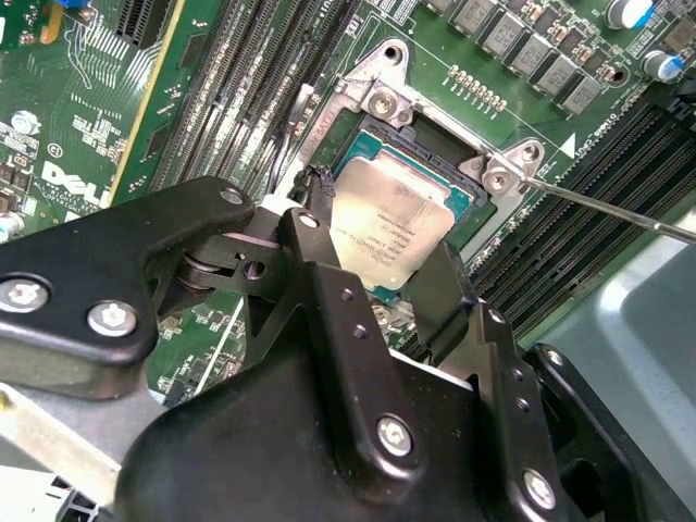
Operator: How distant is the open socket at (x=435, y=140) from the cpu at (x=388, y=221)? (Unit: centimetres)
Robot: 3.1cm.
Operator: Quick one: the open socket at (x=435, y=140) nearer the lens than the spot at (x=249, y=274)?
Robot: No.
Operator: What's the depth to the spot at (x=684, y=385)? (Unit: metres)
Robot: 0.131m.
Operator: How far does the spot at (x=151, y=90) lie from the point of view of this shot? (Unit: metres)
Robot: 0.106m.
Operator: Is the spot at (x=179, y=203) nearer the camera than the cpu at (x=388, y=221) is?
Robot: Yes.
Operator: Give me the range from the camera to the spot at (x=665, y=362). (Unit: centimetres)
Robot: 14.0cm.
